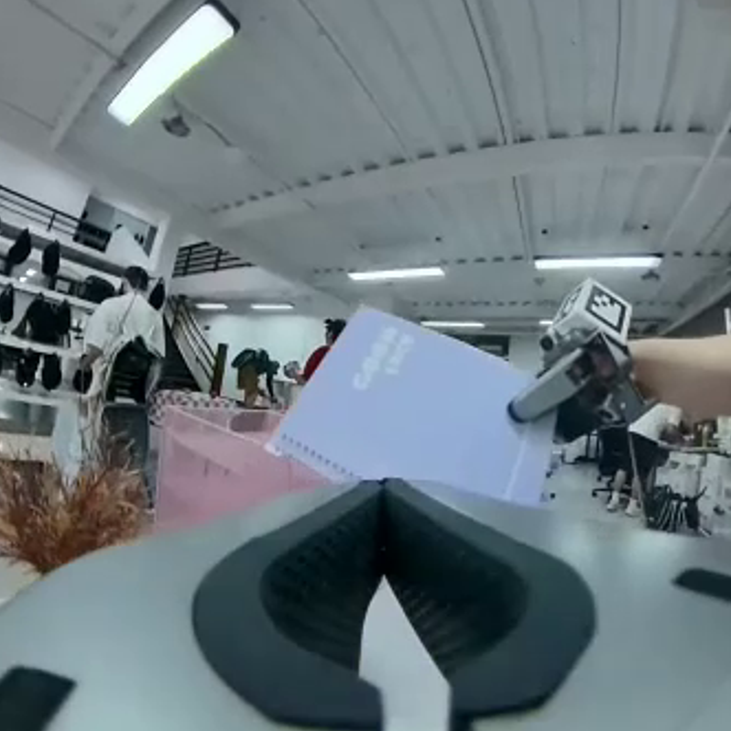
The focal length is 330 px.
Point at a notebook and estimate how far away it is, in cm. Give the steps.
Location: (401, 399)
Endpoints: (314, 379), (546, 468)
Apparent span = √((546 − 314)² + (468 − 379)²) = 248 px
True span ≈ 24.7 cm
Distance = focal length × true span ÷ apparent span = 330 × 24.7 ÷ 248 = 32.9 cm
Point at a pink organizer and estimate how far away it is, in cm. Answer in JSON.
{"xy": [216, 470], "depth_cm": 40.5}
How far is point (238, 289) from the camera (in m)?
5.262
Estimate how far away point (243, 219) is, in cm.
330.1
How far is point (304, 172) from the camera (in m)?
2.724
